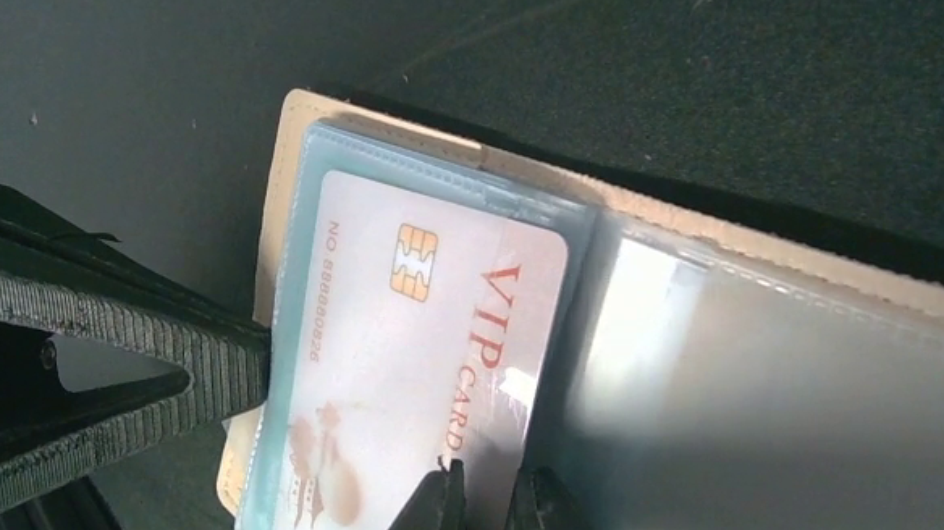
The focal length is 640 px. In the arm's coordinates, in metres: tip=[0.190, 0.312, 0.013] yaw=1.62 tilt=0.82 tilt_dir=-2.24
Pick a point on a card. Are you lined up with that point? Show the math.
Card: pixel (429, 298)
Spot straight below the gripper: (503, 499)
Gap right in the picture ≈ -0.013 m
Gap up in the picture ≈ 0.031 m
Picture right, in the arm's axes = (cos(yaw), sin(yaw)) = (cos(1.62), sin(1.62)) = (-0.049, 0.999)
Picture up, in the arm's axes = (-sin(yaw), cos(yaw)) = (-0.999, -0.049)
Move = gap right × picture right + gap up × picture up = -0.013 × (-0.049, 0.999) + 0.031 × (-0.999, -0.049) = (-0.030, -0.015) m
New position = tip + move = (0.190, 0.312) + (-0.030, -0.015) = (0.160, 0.297) m
Length of the move = √((-0.030)² + (-0.015)²) = 0.034 m
Lined up (within 0.02 m)? 0.034 ≥ 0.02, so no
